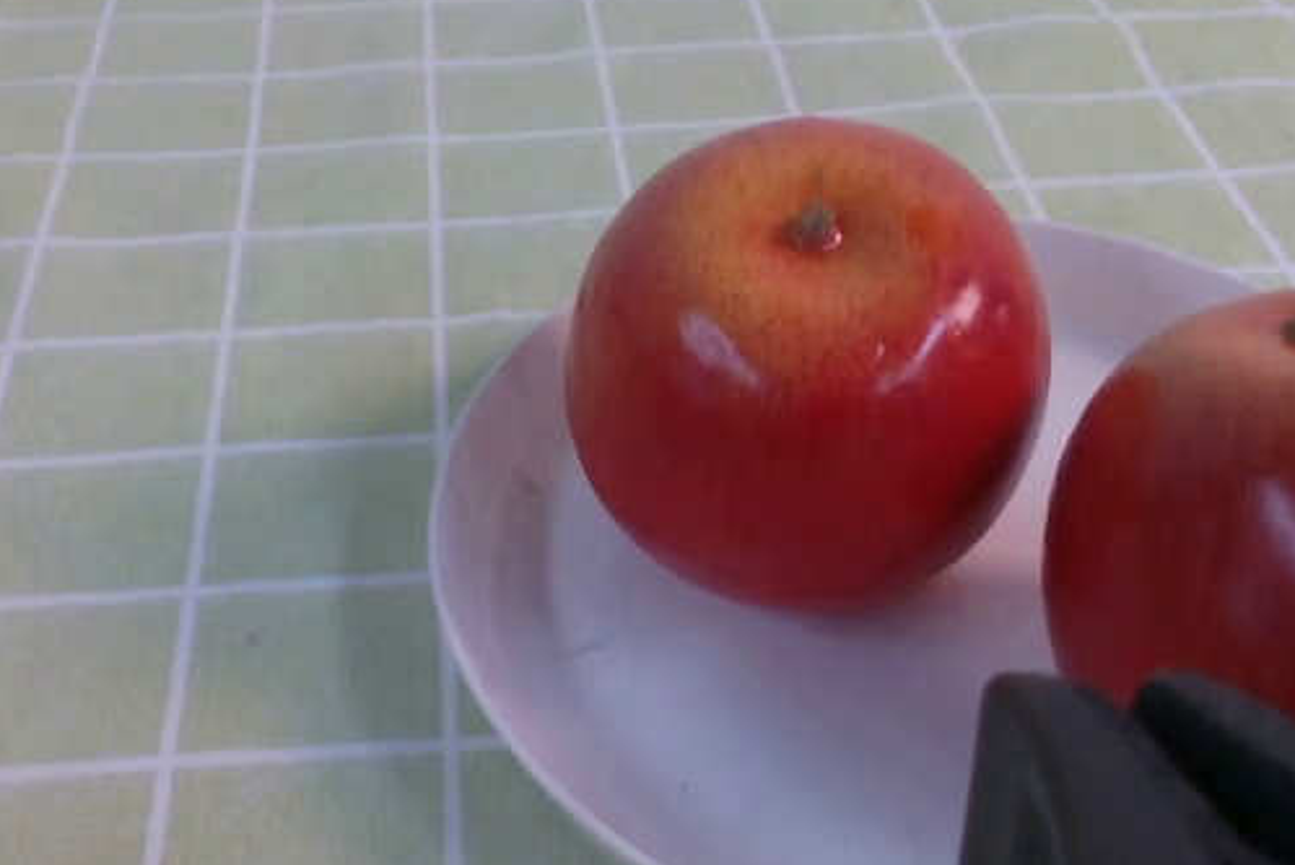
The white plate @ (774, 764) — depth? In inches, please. 10.1
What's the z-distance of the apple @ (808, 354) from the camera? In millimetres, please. 232
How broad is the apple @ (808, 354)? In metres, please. 0.077
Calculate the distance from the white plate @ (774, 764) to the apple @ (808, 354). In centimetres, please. 7.0
